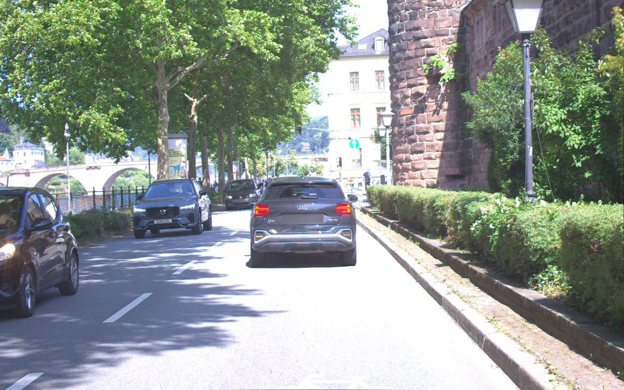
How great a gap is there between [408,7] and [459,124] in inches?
245

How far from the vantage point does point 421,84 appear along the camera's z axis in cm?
5185

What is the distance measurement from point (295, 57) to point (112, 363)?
49.4 meters

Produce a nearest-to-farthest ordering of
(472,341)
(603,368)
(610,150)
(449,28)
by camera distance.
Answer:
(603,368)
(472,341)
(610,150)
(449,28)

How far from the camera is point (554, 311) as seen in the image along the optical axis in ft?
31.0

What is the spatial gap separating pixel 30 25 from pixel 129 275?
32.3m

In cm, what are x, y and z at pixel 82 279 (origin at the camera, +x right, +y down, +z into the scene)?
(-309, 119, 1515)

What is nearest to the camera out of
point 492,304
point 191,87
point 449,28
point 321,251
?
point 492,304

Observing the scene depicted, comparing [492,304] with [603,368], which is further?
[492,304]

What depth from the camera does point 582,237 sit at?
9036 mm

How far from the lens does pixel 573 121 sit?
2442 cm

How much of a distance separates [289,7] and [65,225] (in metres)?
40.0

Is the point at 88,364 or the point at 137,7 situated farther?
the point at 137,7

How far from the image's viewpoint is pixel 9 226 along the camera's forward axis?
43.4 feet

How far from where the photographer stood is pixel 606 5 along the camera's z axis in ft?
97.7

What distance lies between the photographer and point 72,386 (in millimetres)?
8192

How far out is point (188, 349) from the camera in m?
9.93

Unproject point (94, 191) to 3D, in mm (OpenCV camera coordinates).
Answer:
(-9748, 36, 50439)

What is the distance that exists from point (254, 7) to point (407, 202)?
25944 millimetres

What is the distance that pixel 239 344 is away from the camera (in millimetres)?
10183

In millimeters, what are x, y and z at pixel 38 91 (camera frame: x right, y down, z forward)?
(-12495, -4557, 51207)

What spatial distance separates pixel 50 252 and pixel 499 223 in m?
5.34

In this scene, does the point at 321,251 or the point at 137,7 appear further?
the point at 137,7
